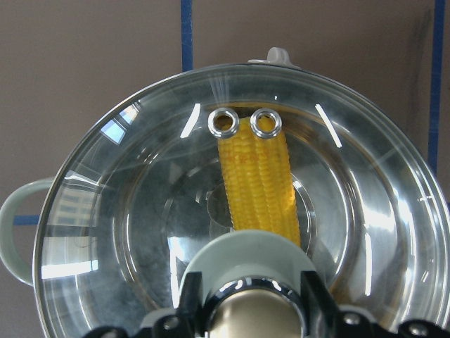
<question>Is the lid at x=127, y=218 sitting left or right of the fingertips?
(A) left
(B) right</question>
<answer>A</answer>
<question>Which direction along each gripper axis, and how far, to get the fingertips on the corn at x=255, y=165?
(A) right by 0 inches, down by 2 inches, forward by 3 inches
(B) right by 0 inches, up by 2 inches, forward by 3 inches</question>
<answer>B</answer>
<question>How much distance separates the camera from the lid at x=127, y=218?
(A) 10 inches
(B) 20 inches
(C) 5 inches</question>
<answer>A</answer>
